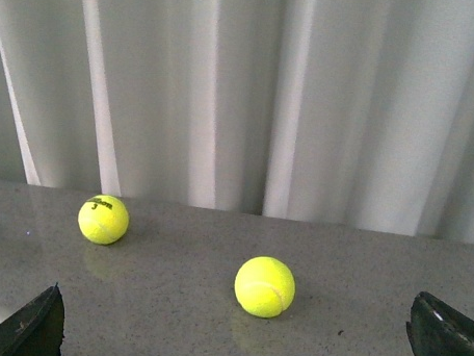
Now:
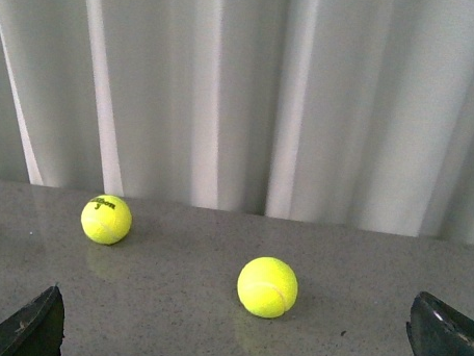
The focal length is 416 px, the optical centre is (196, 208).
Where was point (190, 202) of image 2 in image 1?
[188, 202]
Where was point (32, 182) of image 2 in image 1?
[29, 183]
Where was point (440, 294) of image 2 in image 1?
[437, 293]
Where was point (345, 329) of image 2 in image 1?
[342, 328]
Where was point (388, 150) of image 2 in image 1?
[385, 149]
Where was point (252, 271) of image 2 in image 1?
[249, 270]
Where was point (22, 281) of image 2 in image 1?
[19, 281]
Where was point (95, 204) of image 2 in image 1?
[92, 204]
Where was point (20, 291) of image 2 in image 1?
[17, 292]
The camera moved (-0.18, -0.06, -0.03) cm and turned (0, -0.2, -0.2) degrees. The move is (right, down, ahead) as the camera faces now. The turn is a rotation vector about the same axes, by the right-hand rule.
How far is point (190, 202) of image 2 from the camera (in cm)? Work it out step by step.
In image 1: (188, 202)
Lens distortion: small
With the camera's turn undone = (188, 202) rotated by (0, 0.2, 0.2) degrees = (189, 202)
Shift in x = 189 - 190 = -1 px, too small to triangulate
Depth ≈ 71.2 cm
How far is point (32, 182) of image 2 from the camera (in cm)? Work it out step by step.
In image 1: (29, 183)
Lens distortion: small
With the camera's turn undone = (29, 183) rotated by (0, 0.2, 0.2) degrees = (31, 182)
Shift in x = 31 - 32 = -1 px, too small to triangulate
Depth ≈ 74.3 cm
